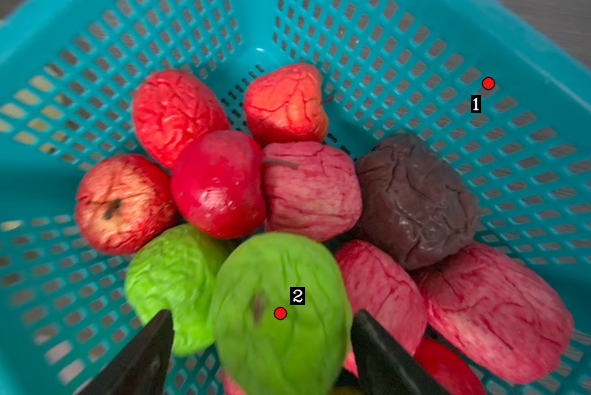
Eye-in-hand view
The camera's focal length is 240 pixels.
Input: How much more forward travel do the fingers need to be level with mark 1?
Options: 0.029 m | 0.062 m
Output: 0.062 m
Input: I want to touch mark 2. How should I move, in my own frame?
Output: Right by 0.004 m, up by 0.016 m, back by 0.009 m
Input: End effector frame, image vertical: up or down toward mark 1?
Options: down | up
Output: up
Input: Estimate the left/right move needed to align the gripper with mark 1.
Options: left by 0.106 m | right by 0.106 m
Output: right by 0.106 m
